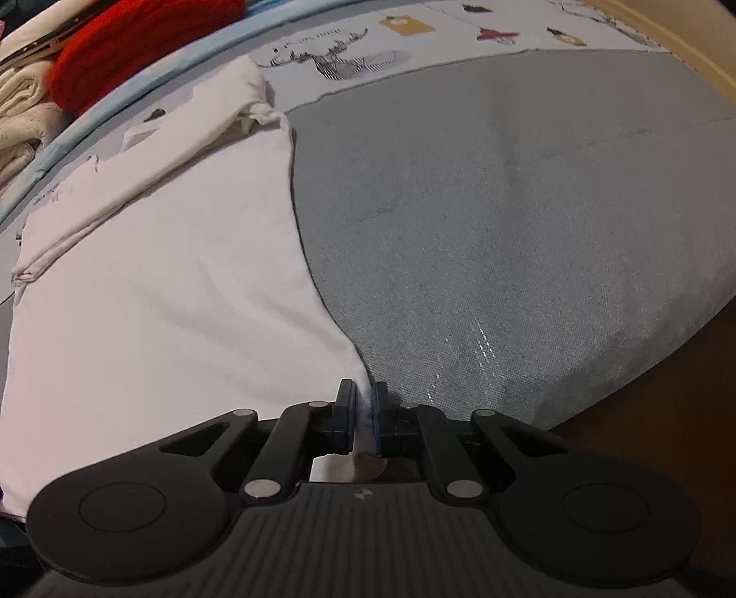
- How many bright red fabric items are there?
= There is one bright red fabric item.
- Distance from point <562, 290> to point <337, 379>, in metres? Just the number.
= 0.143
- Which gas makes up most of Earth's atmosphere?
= Nitrogen makes up most of Earth's atmosphere.
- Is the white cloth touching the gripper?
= Yes, it is
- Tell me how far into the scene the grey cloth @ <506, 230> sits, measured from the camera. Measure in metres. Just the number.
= 0.208
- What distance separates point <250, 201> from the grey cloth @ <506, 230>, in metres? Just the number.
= 0.201
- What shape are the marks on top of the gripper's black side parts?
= Round, like ovals
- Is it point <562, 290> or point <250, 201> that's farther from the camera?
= point <250, 201>
